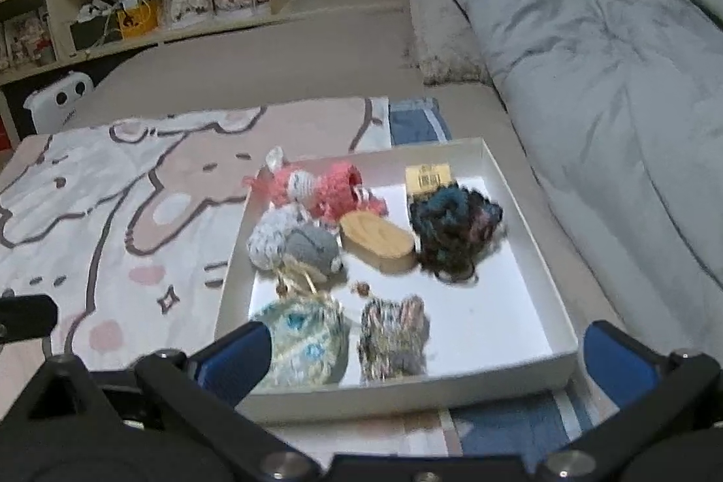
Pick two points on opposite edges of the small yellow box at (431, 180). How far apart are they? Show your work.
Physical size ≈ 5.2 cm
Endpoints: (406, 184), (452, 178)
Size in pixels = √((452 - 406)² + (184 - 178)²) = 46 px
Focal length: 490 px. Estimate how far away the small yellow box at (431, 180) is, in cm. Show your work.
Distance from the camera = focal length · physical size / size in pixels = 490 · 5.2 / 46 = 55.4 cm
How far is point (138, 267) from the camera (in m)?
0.452
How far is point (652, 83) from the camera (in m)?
0.512
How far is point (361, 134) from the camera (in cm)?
65.0
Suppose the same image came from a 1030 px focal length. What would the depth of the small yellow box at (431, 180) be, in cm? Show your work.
Distance from the camera = focal length · physical size / size in pixels = 1030 · 5.2 / 46 = 116.4 cm
